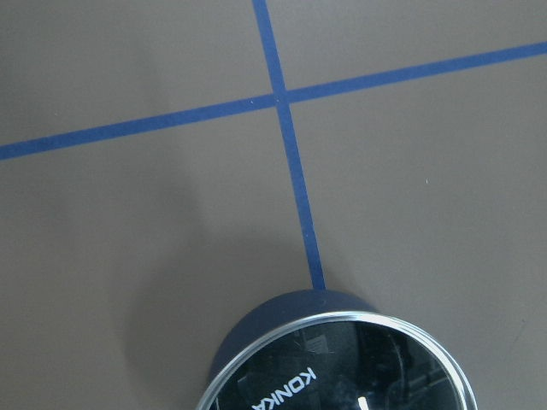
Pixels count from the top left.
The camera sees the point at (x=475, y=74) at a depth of 32.0 centimeters.
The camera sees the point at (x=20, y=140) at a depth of 28.5 centimeters.
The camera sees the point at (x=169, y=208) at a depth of 29.9 centimeters.
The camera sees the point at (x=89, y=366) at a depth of 29.8 centimeters.
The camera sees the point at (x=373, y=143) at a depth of 31.4 centimeters.
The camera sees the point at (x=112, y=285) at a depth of 29.7 centimeters.
